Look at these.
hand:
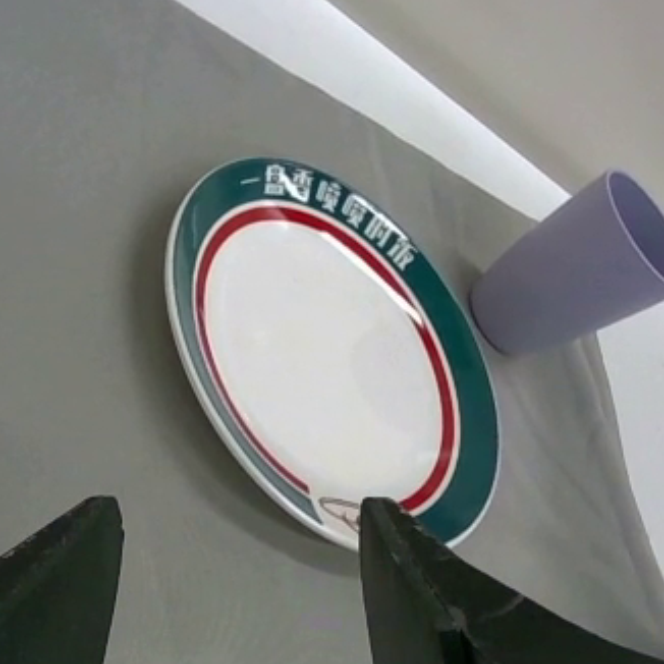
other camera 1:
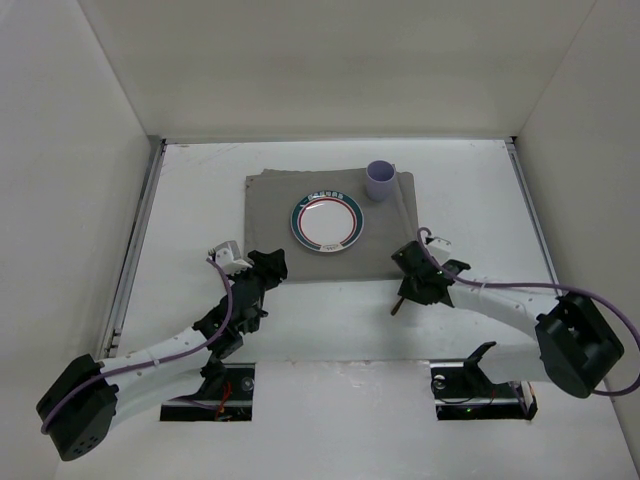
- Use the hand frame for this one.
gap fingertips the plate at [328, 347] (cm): 23.7
